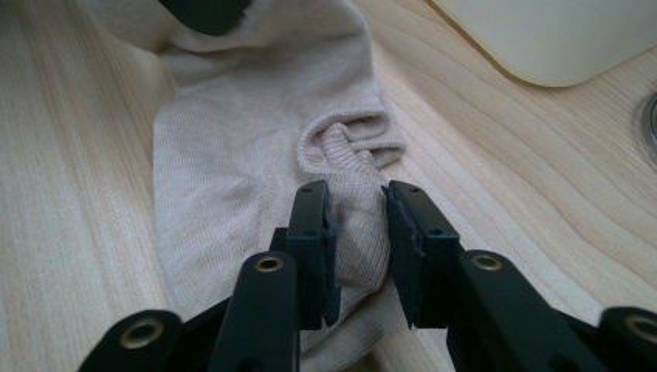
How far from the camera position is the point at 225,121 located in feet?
0.404

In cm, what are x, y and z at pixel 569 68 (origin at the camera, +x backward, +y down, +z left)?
(-13.4, -4.7, -9.7)

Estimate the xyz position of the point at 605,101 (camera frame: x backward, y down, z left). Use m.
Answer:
(-0.146, -0.037, -0.121)

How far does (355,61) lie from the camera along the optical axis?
0.387ft

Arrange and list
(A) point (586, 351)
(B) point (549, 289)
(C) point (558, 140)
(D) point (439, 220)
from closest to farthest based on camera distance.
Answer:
(A) point (586, 351), (D) point (439, 220), (B) point (549, 289), (C) point (558, 140)

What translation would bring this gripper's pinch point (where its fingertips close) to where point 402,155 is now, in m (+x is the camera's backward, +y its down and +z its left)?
(-0.011, -0.018, -0.018)

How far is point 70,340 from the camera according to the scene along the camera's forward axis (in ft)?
0.325

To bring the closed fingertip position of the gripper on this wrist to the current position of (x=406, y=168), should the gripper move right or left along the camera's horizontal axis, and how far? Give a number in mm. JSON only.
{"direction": "right", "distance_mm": 20}

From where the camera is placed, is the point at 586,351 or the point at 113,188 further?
the point at 113,188

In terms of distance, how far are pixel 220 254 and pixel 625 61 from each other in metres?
0.197

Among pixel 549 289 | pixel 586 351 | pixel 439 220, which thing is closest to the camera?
pixel 586 351

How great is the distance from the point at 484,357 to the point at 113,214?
120mm

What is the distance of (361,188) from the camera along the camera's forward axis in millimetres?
95

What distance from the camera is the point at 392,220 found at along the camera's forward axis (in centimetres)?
8.6

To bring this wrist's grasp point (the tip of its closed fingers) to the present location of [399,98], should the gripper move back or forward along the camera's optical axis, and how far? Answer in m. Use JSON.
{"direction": "forward", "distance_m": 0.032}

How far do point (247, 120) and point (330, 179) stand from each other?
0.146ft

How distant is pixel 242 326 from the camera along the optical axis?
4.9 cm

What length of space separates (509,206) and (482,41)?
7.9 centimetres

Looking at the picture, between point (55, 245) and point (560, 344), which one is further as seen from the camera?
point (55, 245)

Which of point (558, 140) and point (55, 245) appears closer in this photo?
point (55, 245)

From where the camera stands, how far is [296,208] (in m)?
0.076

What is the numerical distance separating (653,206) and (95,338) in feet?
0.635

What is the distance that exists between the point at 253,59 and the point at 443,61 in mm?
87

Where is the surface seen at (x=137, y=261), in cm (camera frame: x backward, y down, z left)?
(-11.0, 2.5, 6.3)

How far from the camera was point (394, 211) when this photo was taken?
0.273ft

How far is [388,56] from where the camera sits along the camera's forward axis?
155 mm

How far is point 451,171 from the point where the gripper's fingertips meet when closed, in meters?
0.043
